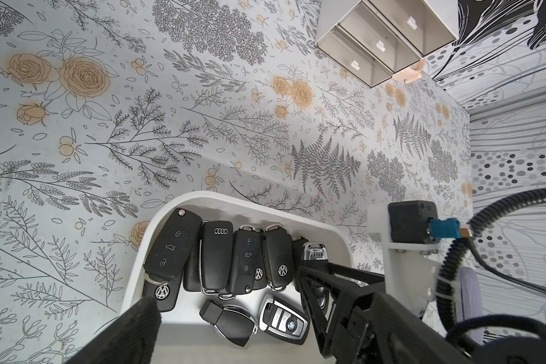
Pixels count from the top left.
**Estimate the gripper-frame move that brings the fingertips to the BMW fob seen at (284, 318). Give it in cm.**
Approximately 2.9 cm to the right, 18.6 cm down and 11.4 cm forward.

**how far left or right do the fingers have to go to be in line with the black-and-chrome fob seen at (228, 318)
Give it in cm.**
My estimate is 3.7 cm to the left.

